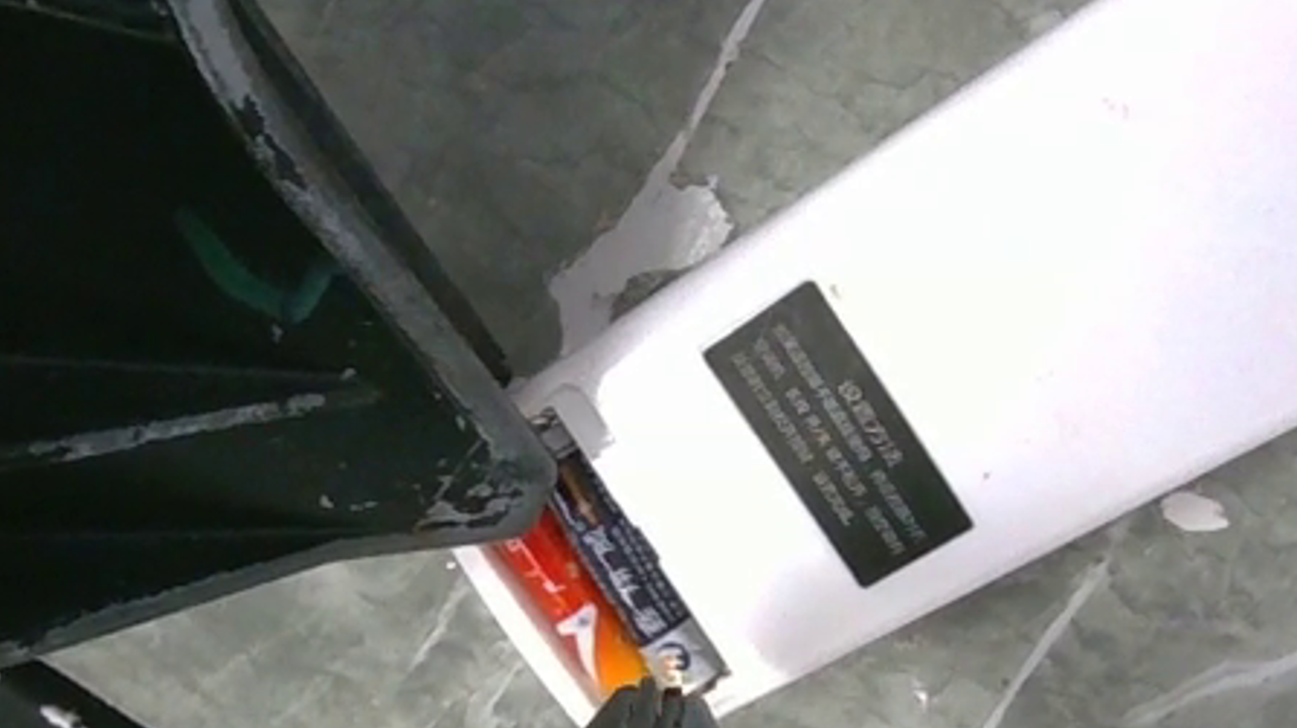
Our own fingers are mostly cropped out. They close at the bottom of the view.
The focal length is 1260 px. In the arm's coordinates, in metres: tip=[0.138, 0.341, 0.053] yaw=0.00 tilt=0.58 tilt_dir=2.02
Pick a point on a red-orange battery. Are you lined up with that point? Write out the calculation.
Red-orange battery: at (541, 555)
Where the gripper would land: (715, 629)
Error right in the image ≈ -0.026 m
Error up in the image ≈ 0.007 m
Image right, in the arm's axes = (cos(yaw), sin(yaw)) = (cos(0.00), sin(0.00)) = (1.000, 0.000)
Image up, in the arm's axes = (-sin(yaw), cos(yaw)) = (0.000, 1.000)
Move = error right × image right + error up × image up = -0.026 × (1.000, 0.000) + 0.007 × (0.000, 1.000) = (-0.026, 0.007) m
Target = tip + move = (0.138, 0.341) + (-0.026, 0.007) = (0.112, 0.348) m
Distance to move = √((-0.026)² + 0.007²) = 0.027 m
Lined up (within 0.02 m)? 0.027 ≥ 0.02, so no
